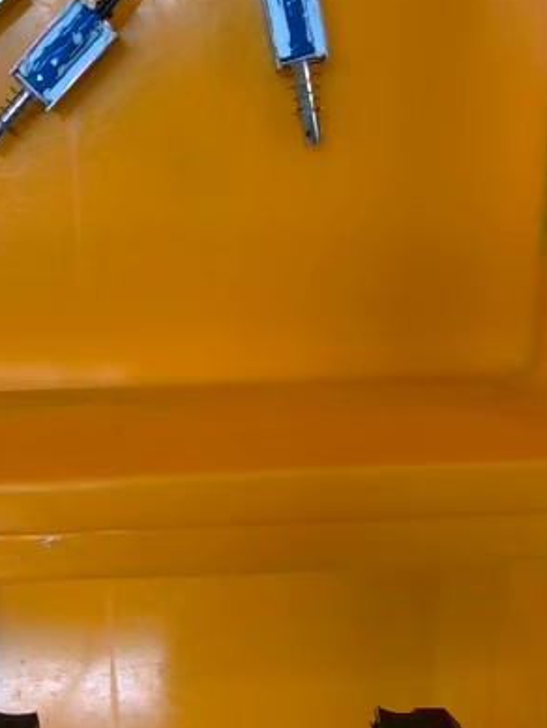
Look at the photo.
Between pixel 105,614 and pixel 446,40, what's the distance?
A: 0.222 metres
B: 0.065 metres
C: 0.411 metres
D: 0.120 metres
A: 0.222 metres
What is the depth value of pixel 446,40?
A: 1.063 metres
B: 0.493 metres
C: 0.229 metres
C: 0.229 metres
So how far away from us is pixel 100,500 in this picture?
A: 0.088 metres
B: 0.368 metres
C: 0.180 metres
C: 0.180 metres
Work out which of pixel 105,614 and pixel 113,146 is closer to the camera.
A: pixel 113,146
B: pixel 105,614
A: pixel 113,146
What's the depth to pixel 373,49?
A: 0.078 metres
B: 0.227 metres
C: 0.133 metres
B: 0.227 metres
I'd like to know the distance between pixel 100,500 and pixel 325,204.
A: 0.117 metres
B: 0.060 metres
A: 0.117 metres
